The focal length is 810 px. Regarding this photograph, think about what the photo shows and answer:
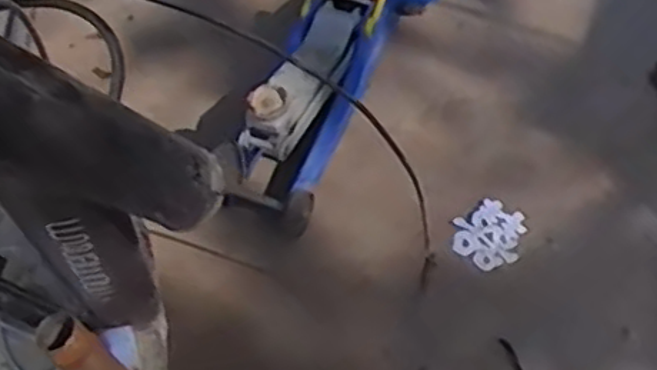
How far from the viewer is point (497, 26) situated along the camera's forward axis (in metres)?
1.270

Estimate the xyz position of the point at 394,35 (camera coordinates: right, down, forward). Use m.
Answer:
(0.108, -0.245, 1.348)

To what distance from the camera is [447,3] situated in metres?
1.351

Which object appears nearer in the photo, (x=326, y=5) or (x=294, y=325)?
(x=294, y=325)

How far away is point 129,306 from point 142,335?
0.207ft

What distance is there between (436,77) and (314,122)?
0.245 metres

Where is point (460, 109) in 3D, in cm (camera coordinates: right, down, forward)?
(20.0, -11.5, 125.8)

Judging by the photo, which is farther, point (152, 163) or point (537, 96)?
point (537, 96)

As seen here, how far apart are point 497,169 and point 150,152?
0.867 meters

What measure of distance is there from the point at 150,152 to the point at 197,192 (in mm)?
48

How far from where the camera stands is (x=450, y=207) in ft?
3.790

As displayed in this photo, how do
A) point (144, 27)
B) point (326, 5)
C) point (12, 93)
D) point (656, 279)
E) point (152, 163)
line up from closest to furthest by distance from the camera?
point (12, 93)
point (152, 163)
point (656, 279)
point (326, 5)
point (144, 27)

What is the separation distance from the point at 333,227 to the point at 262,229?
98 mm

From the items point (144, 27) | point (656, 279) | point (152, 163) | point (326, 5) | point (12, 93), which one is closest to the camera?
point (12, 93)

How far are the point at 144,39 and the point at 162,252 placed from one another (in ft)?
1.487

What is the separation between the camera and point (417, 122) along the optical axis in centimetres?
125.9

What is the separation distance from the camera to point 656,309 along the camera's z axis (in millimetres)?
1055

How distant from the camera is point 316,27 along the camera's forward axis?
120.6cm

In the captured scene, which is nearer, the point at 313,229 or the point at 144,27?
the point at 313,229

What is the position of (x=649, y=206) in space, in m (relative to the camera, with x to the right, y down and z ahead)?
(0.421, 0.029, 1.096)

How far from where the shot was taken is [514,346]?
1.052m

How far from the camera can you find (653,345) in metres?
1.045

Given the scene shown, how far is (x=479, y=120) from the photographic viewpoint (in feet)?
4.073
